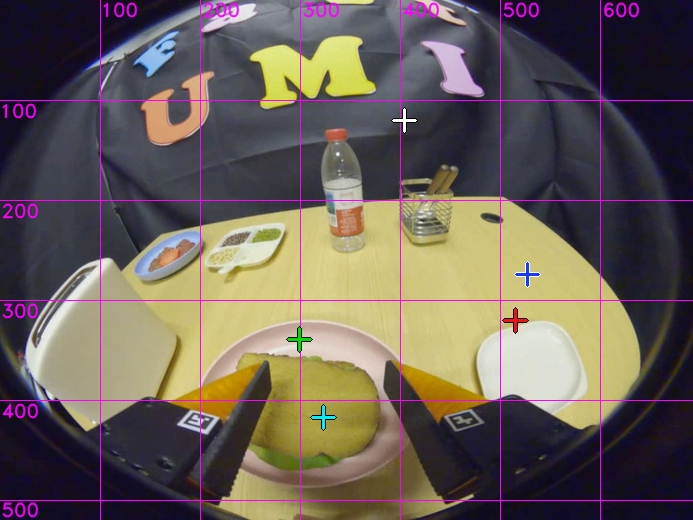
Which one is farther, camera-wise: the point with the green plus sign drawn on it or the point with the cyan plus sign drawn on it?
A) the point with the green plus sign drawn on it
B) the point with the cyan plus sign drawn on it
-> A
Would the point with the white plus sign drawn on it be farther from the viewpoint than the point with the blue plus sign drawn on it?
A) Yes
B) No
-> A
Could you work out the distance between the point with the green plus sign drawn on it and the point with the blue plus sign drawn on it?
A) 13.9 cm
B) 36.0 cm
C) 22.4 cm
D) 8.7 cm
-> B
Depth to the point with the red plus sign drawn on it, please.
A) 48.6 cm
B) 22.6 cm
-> B
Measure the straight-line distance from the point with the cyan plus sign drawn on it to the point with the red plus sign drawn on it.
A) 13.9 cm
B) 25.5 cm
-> B
